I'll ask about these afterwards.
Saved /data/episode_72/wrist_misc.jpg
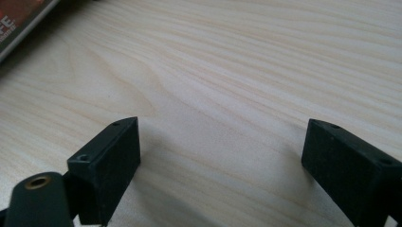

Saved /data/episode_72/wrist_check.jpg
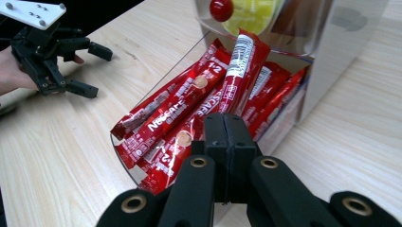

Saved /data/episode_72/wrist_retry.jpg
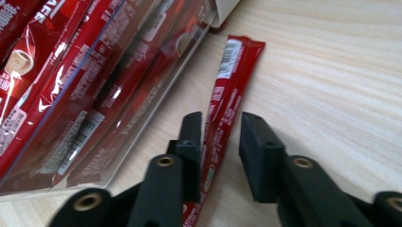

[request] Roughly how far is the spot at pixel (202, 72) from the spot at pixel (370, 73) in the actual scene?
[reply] Roughly 10.2 centimetres.
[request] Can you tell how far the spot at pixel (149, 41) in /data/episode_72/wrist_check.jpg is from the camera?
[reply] The camera is 39.8 centimetres from the spot at pixel (149, 41) in /data/episode_72/wrist_check.jpg.
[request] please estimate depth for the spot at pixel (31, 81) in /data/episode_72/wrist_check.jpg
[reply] Roughly 31.2 centimetres from the viewpoint.
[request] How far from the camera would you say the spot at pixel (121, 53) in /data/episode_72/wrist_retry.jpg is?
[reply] About 9.3 centimetres from the camera.
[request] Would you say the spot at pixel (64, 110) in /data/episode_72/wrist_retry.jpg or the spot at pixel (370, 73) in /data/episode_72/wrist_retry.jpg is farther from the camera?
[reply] It would be the spot at pixel (370, 73) in /data/episode_72/wrist_retry.jpg.
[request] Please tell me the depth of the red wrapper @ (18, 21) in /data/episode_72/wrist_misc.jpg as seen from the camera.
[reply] Looks like 11.5 centimetres.
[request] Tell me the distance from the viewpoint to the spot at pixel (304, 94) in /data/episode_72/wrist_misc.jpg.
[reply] Close to 11.9 centimetres.
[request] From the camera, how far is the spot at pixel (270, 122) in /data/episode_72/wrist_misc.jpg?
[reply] It's about 11.0 centimetres away.
